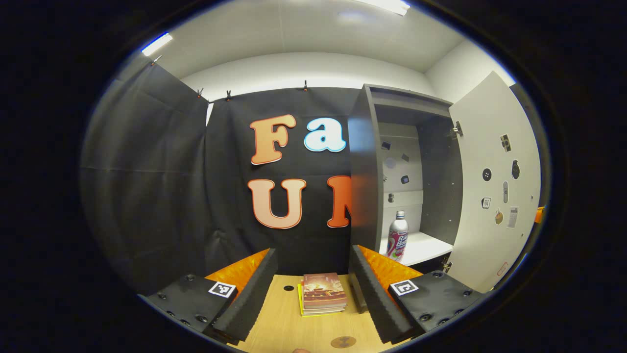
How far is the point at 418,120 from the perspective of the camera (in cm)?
56.2

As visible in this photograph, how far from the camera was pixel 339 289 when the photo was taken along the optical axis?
1.653 ft

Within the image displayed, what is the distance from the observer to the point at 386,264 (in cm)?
10.1

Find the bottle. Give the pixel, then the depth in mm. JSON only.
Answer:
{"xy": [397, 236], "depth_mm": 398}

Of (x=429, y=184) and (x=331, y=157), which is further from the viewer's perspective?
(x=331, y=157)

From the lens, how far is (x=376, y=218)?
379 mm

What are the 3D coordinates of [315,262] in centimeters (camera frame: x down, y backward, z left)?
(57.2, -81.3, -2.2)

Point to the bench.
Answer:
[279,323]

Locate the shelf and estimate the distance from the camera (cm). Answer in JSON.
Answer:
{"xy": [423, 247], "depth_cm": 44.4}

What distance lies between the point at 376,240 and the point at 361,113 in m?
0.447

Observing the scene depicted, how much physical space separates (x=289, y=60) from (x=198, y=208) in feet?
5.185

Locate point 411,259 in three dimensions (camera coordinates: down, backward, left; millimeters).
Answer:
(313, -387, -338)

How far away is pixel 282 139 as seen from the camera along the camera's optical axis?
2.861 feet

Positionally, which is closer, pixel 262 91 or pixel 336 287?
pixel 336 287

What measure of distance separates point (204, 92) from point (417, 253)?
1678mm

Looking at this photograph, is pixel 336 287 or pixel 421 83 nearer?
pixel 336 287

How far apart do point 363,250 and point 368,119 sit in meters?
0.411

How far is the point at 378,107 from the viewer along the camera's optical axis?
17.72 inches

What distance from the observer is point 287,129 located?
881mm

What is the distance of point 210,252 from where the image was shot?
2.274 ft
